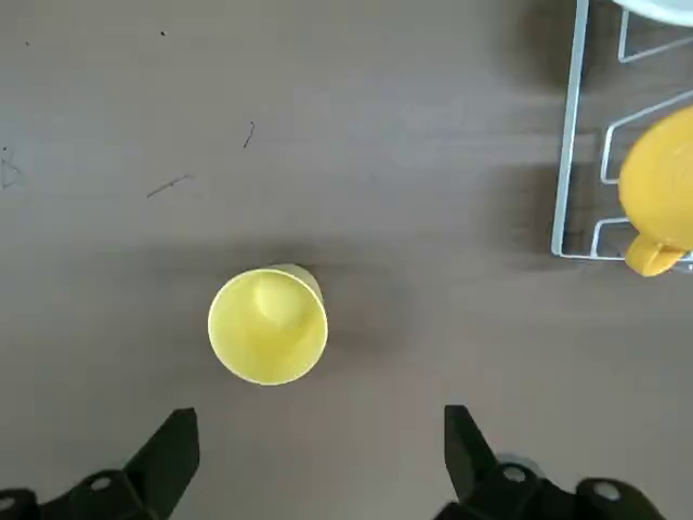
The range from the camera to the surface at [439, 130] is 0.322 m.
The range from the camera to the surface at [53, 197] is 0.335 m.
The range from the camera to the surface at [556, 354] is 0.352 m.
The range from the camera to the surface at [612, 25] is 0.304 m.
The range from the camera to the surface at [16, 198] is 0.336 m.
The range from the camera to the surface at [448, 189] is 0.329 m.
